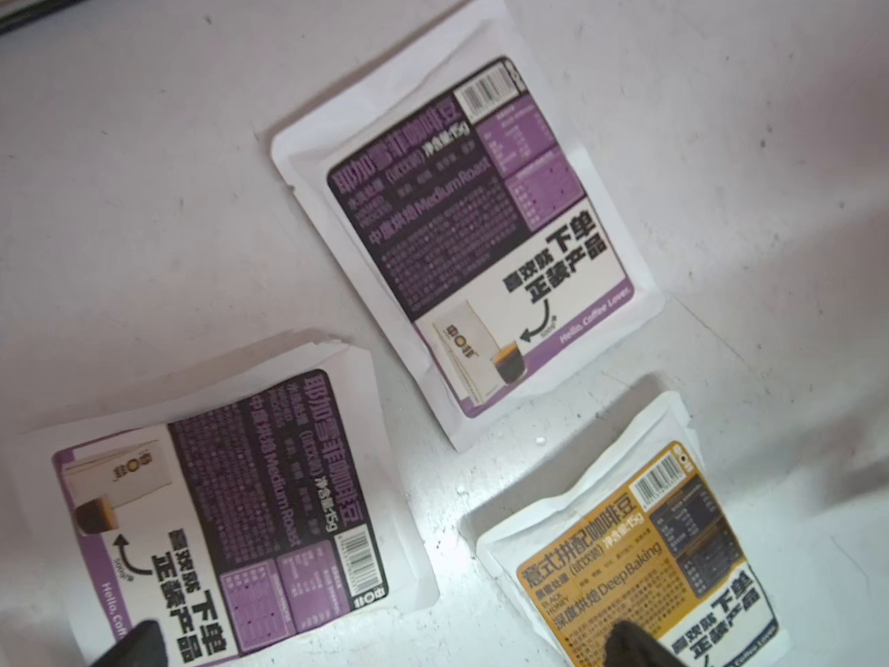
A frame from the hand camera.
Work out how far the gripper fingertips are from the bag @ (441, 173). approx. 5.4 in
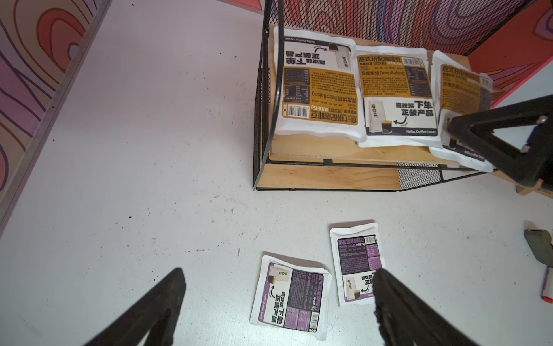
Work out how far the gripper fingertips are from the bag @ (319, 108). approx. 6.0 in
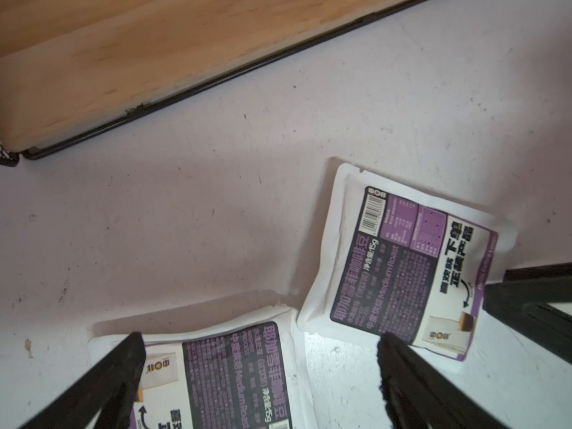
Work out how far the gripper fingertips are from the bag @ (226, 376). approx. 2.3 in
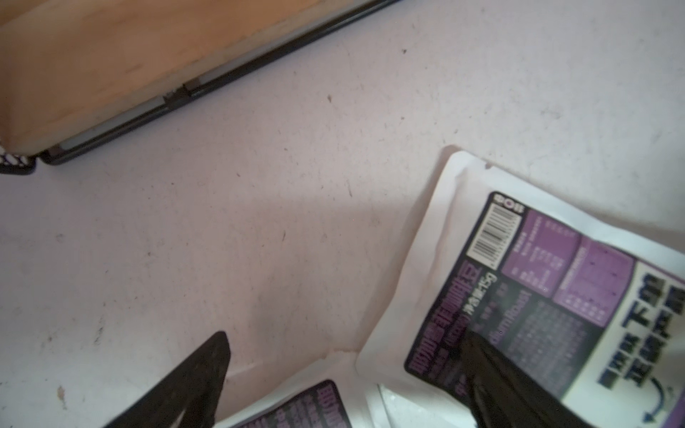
Work out how far the gripper fingertips are from the bag @ (569, 291). approx. 3.5 in
